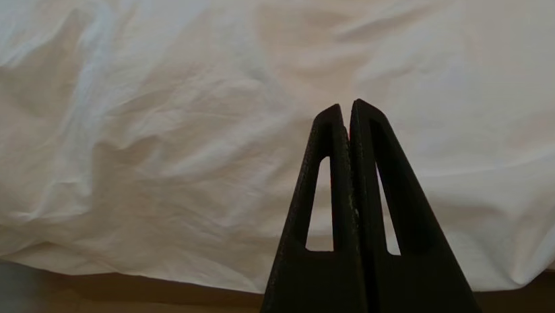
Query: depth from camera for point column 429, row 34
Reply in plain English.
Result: Point column 429, row 34 lies at roughly 37.1 centimetres from the camera.
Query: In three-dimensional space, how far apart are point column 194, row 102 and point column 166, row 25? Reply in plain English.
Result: Taking depth into account, point column 194, row 102 and point column 166, row 25 are 7.4 centimetres apart.
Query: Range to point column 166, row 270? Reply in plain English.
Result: From the viewpoint of this photo, point column 166, row 270 is 45.1 centimetres away.
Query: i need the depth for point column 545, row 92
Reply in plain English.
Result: The distance from the camera to point column 545, row 92 is 33.3 centimetres.
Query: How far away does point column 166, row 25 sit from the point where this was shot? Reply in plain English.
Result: The photo places point column 166, row 25 at a depth of 38.3 centimetres.
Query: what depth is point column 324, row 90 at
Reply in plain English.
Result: The camera sees point column 324, row 90 at a depth of 36.2 centimetres.
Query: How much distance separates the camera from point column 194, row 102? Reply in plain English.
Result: Judging by eye, point column 194, row 102 is 37.2 centimetres from the camera.
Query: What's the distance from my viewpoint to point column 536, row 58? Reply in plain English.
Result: In this image, the depth of point column 536, row 58 is roughly 34.8 centimetres.
